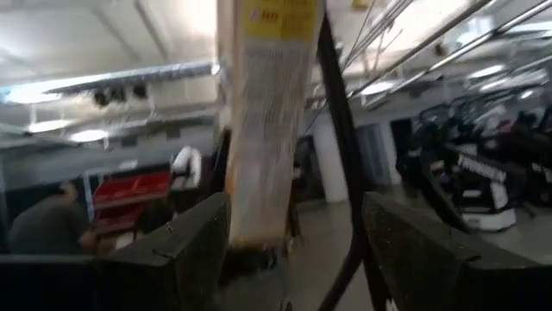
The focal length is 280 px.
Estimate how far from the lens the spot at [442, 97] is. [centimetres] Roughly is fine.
516 cm
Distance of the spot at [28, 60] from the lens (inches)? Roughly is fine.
131 in
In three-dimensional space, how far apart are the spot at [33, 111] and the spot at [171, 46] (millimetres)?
2554 mm
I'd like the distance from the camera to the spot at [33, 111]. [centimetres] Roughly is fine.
423 cm
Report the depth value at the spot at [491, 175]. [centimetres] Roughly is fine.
350 cm
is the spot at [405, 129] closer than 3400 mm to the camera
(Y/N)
N
